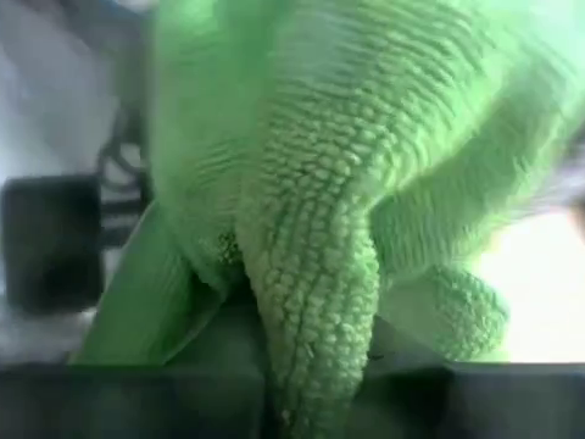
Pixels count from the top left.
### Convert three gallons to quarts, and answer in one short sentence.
Three gallons is equal to 12 quarts.

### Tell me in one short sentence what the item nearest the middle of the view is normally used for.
It looks like a cleaning cloth, normally used for wiping and drying surfaces.

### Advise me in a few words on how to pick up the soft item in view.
Pinch a raised fold and lift

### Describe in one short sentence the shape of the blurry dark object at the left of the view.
It looks roughly square, with slightly rounded corners.

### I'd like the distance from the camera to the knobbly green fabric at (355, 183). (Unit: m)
0.071

